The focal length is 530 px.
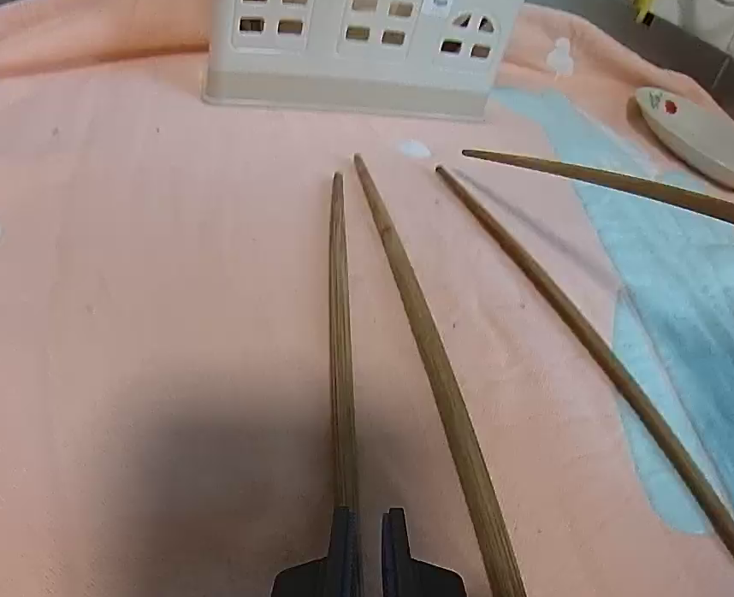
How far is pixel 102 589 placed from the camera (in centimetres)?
10.4

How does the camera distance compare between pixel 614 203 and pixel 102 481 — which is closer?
pixel 102 481

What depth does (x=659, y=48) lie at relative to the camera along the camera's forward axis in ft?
1.670

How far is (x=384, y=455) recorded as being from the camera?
15.0 centimetres

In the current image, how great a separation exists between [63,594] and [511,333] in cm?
17.5

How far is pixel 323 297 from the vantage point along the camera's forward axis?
193 mm

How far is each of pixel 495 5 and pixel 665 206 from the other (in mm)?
183

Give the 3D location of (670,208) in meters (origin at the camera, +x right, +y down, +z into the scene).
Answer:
(0.219, -0.075, 0.338)

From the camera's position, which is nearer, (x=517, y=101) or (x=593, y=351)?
(x=593, y=351)

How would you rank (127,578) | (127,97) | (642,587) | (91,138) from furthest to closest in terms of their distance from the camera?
(127,97) → (91,138) → (642,587) → (127,578)

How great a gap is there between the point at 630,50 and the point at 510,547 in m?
0.553

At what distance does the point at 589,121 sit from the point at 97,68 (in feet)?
1.335

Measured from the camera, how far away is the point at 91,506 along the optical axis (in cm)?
11.9

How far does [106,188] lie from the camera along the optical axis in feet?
0.722

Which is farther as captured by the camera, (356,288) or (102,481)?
(356,288)

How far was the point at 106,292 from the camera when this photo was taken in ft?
0.574

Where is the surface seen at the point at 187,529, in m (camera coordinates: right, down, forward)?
(-0.047, 0.058, 0.121)

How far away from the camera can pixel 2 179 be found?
8.45 inches

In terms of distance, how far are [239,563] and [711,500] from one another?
0.167m

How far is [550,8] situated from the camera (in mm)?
447

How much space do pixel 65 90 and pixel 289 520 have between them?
318 millimetres

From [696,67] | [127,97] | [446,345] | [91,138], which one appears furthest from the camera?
[696,67]

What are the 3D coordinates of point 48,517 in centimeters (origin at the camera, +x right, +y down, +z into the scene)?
(-8.6, 5.5, 11.3)
